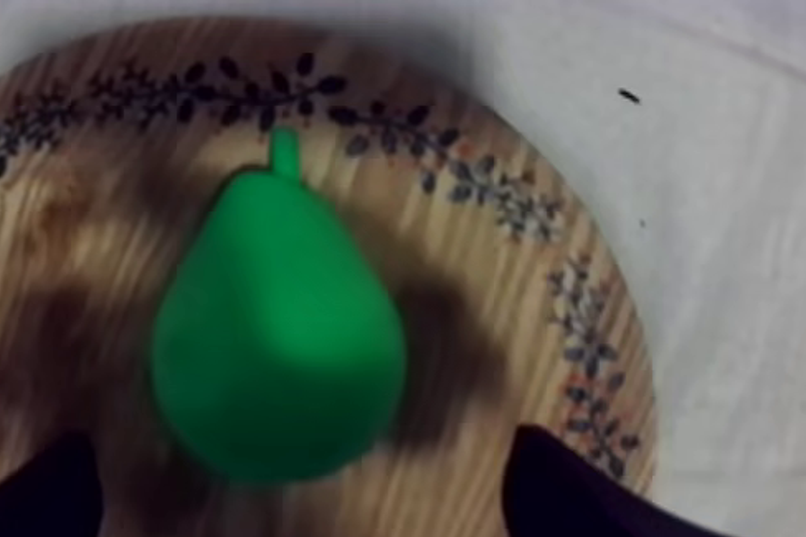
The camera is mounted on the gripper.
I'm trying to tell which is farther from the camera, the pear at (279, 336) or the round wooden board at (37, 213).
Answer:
The round wooden board lies farther out.
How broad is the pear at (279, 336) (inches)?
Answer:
The pear at (279, 336): about 2.4 inches.
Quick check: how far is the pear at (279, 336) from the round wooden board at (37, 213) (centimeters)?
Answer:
Close to 9.8 centimeters.
